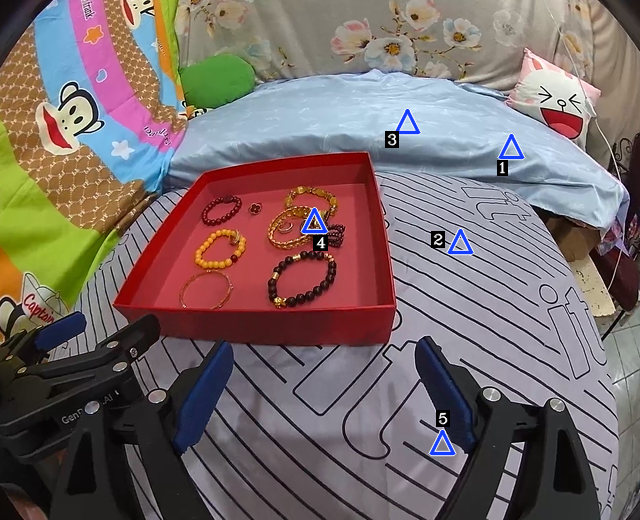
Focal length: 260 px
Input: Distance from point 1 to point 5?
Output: The vector from point 5 to point 1 has a length of 0.520 m.
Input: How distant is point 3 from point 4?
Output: The real-world distance between point 4 and point 3 is approximately 0.354 m.
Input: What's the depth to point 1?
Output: The estimated depth of point 1 from the camera is 0.371 m.
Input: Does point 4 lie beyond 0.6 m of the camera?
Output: nope
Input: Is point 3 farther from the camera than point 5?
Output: yep
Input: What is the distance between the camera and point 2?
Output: The range from the camera to point 2 is 0.247 m.
